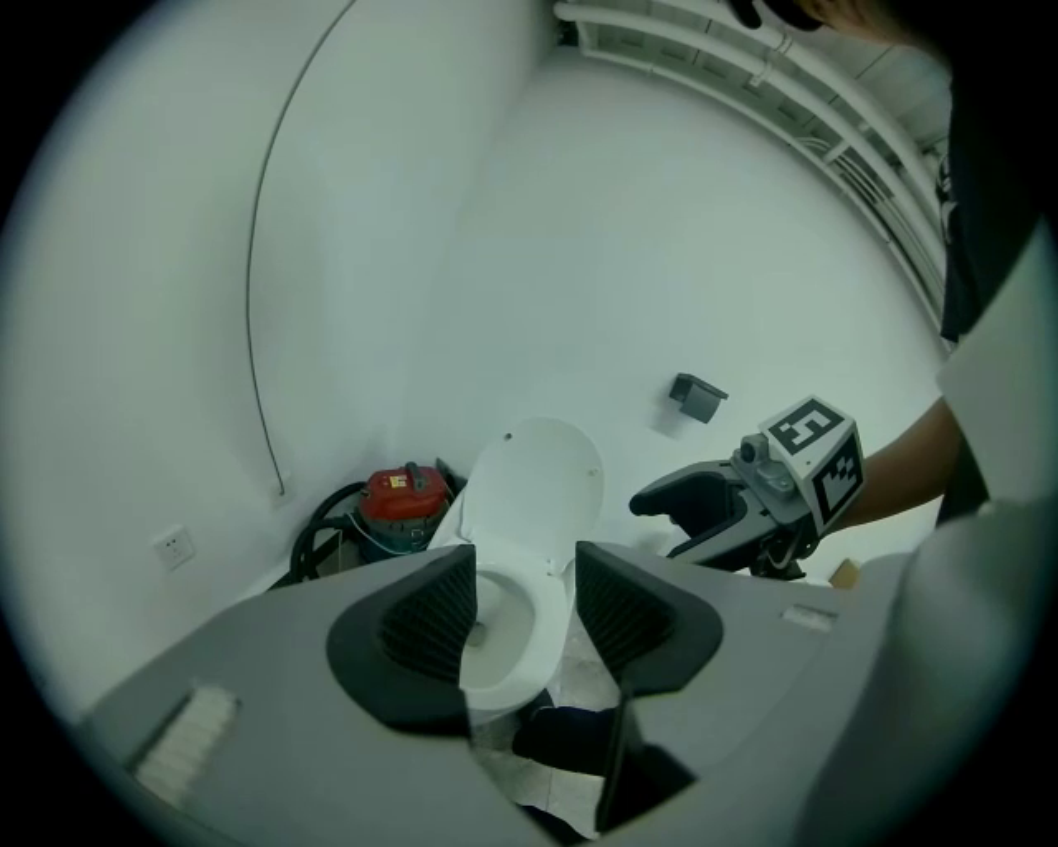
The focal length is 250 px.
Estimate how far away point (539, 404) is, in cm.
96.2
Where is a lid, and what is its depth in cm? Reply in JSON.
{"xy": [534, 490], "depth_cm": 66.4}
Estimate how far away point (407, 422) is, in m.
1.06
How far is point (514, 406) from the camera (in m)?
0.98
